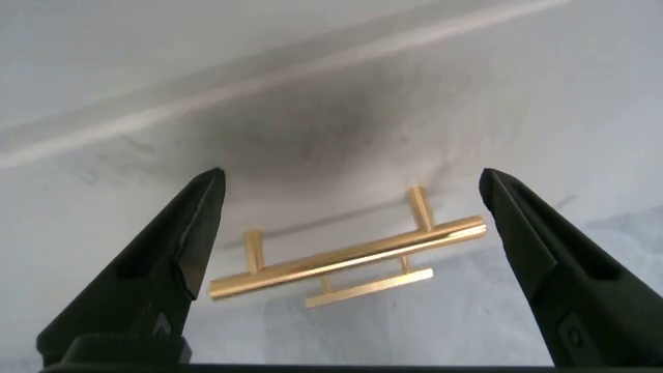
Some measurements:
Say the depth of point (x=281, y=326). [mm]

Looks like 631 mm.

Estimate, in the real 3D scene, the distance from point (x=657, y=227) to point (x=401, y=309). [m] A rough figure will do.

I'd say 0.45 m.

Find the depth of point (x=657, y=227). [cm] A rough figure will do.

Close to 56 cm.

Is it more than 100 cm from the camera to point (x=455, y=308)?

No.

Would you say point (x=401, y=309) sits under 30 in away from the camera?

Yes.

